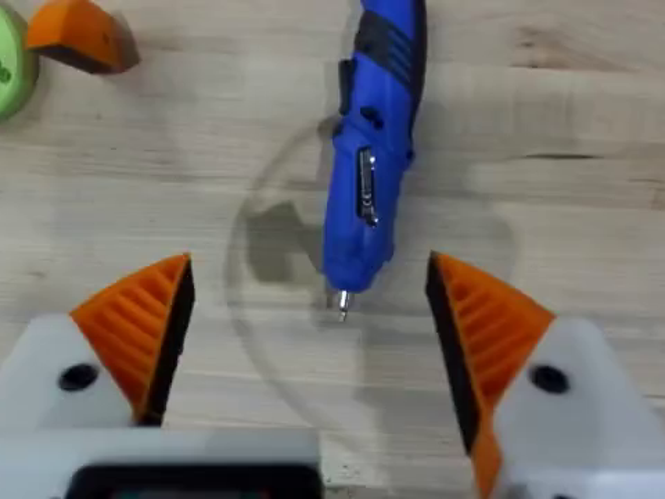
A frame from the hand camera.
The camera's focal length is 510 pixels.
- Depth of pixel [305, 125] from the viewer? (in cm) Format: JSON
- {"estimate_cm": 35.4}
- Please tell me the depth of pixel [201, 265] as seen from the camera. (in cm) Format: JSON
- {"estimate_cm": 36.8}
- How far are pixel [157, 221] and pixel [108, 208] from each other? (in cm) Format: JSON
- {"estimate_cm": 3.6}
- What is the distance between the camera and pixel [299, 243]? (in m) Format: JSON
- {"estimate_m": 0.367}
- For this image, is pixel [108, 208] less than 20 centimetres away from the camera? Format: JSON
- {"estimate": false}
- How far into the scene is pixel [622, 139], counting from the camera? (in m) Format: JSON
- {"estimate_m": 0.361}
